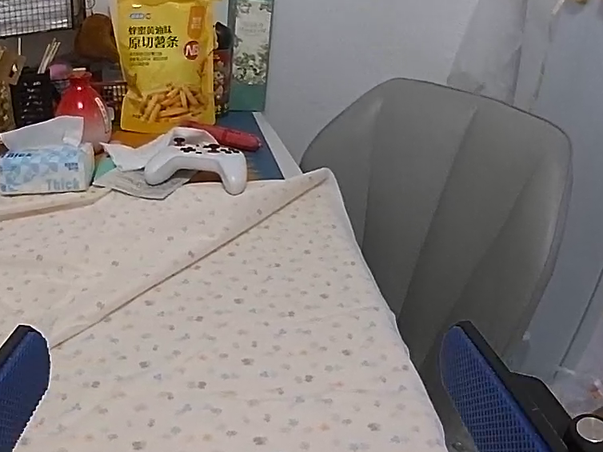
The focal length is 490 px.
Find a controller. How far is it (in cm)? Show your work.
Location: (186, 153)
Edges: (153, 156), (246, 169)
Apparent size = √((246 − 153)² + (169 − 156)²) = 94 px
True size ≈ 14.2 cm
Depth = focal length × true size ÷ apparent size = 490 × 14.2 ÷ 94 = 74.0 cm
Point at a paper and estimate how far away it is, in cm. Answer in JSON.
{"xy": [57, 131], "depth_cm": 69.0}
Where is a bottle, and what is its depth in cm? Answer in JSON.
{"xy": [80, 98], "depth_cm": 80.5}
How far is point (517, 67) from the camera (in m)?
1.184
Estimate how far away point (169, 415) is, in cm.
35.2
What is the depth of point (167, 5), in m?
0.881
